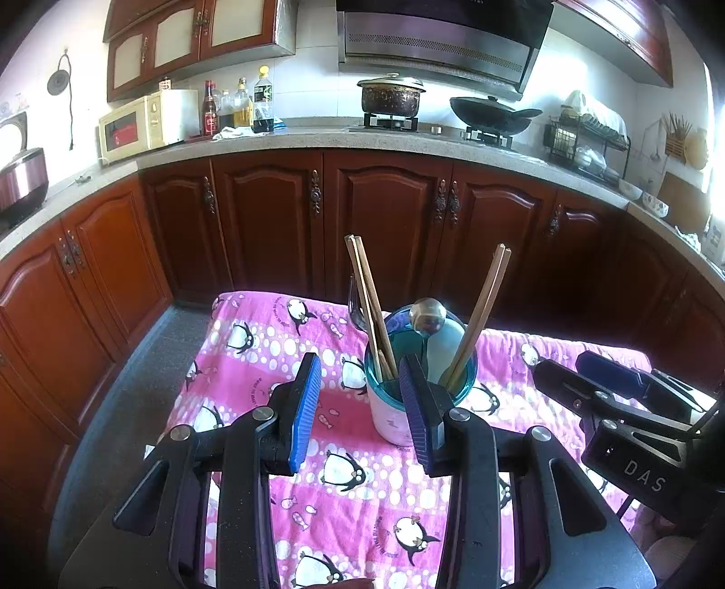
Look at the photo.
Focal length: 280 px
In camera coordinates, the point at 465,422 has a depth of 73mm.
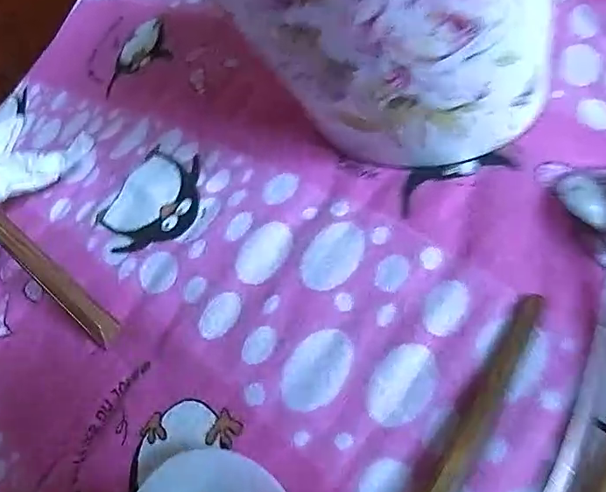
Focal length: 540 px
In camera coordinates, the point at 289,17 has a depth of 131mm.
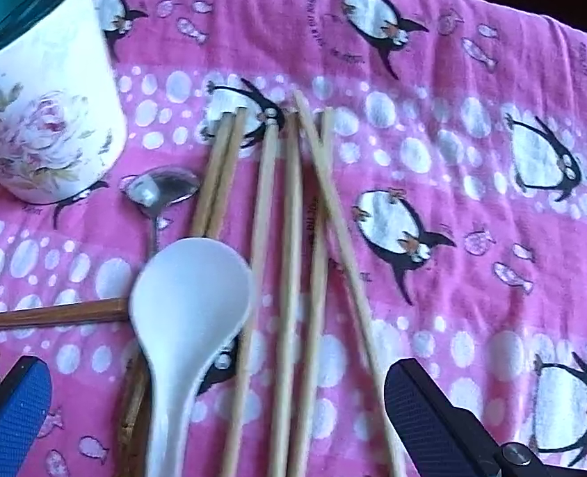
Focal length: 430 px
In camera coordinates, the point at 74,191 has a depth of 230mm.
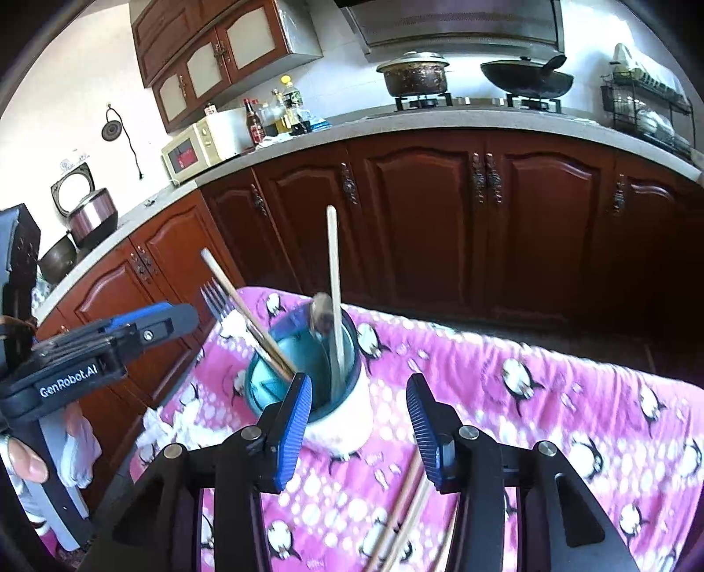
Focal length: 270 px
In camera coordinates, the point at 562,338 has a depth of 832mm.
